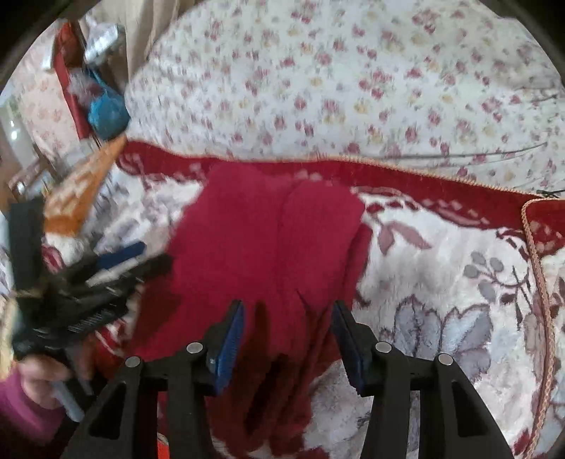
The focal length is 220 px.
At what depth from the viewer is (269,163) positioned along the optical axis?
1.401 feet

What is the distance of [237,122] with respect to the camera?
428mm

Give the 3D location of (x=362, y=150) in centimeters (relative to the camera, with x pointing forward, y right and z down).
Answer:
(35.6, 14.5, -18.5)

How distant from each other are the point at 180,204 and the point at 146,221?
7.7cm

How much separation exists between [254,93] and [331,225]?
403mm

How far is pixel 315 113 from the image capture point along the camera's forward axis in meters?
0.356

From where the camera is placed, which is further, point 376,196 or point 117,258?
point 376,196

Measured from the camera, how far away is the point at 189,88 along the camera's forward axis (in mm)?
456

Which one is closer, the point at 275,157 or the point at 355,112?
the point at 355,112

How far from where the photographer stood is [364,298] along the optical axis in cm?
18.3

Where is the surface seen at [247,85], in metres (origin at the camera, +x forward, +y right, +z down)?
(0.387, -0.085, -0.374)

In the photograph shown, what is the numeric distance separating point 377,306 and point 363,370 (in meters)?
0.123

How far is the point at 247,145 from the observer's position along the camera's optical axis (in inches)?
17.69

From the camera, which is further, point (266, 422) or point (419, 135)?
point (419, 135)

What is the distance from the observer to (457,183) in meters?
0.287

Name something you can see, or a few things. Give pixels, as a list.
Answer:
- orange cloth [85,191]
- blue bag [106,113]

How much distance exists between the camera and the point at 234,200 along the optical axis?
0.209m

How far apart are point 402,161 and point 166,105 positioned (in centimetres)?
66.6
